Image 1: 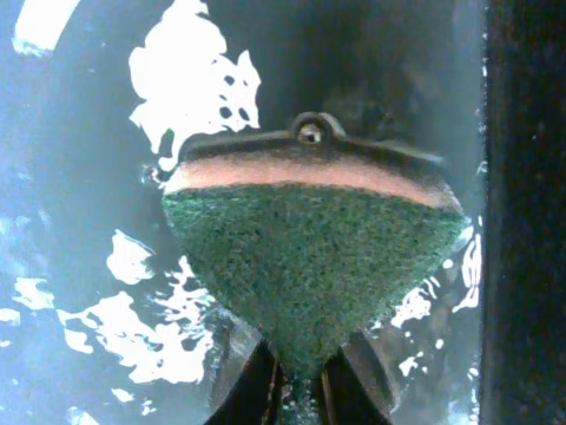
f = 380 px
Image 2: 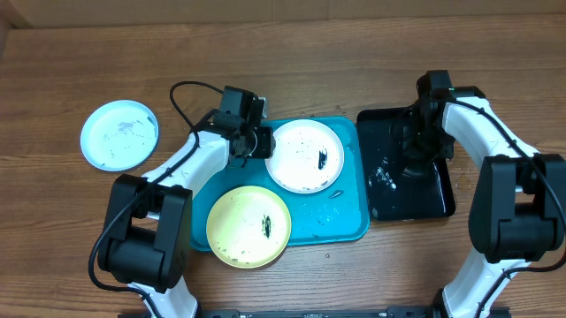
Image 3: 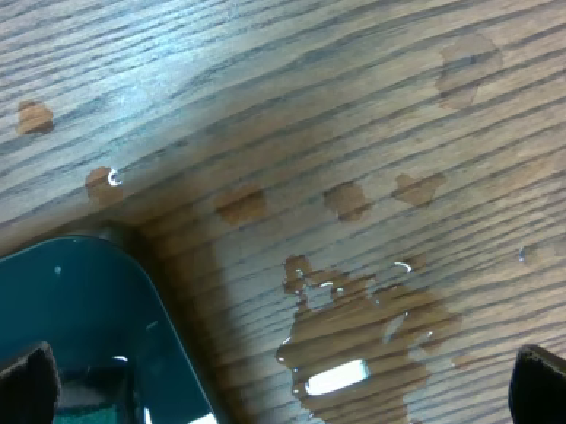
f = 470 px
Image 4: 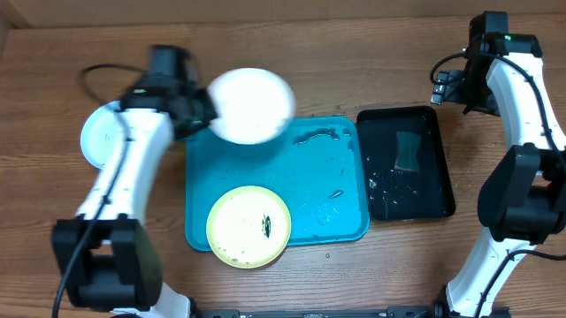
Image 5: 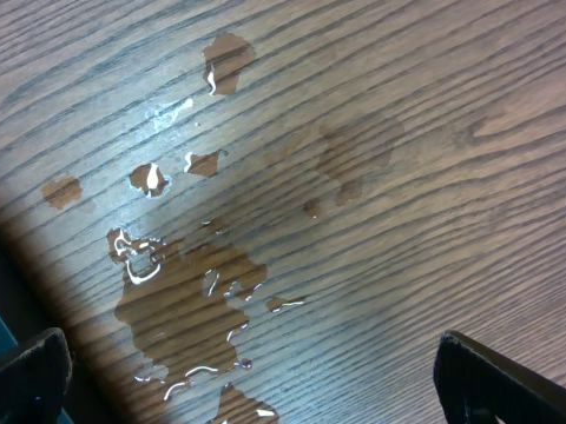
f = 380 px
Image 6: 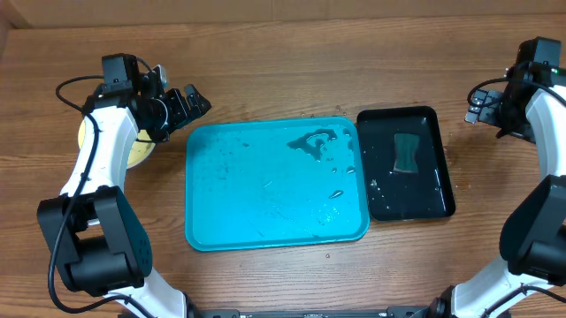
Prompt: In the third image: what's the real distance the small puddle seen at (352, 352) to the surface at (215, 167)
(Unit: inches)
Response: About 4.0 inches

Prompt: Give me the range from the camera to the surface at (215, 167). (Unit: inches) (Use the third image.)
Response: About 7.2 inches

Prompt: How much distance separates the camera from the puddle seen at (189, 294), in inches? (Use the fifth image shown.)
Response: About 7.9 inches

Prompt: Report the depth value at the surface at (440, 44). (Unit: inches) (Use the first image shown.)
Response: About 3.0 inches

